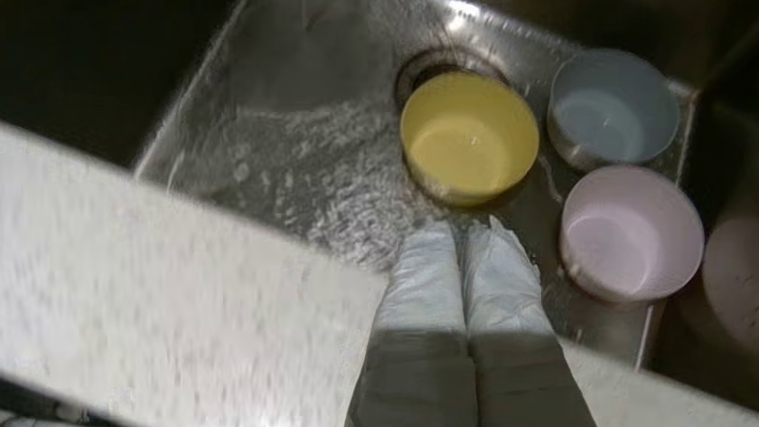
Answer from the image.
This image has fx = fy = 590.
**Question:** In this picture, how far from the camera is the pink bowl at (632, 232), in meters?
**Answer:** 0.461 meters.

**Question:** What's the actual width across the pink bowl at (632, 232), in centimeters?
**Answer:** 10.4 centimeters.

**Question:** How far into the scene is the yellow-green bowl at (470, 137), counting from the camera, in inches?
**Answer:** 19.5 inches.

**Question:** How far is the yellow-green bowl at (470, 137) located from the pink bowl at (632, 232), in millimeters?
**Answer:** 152 millimeters.

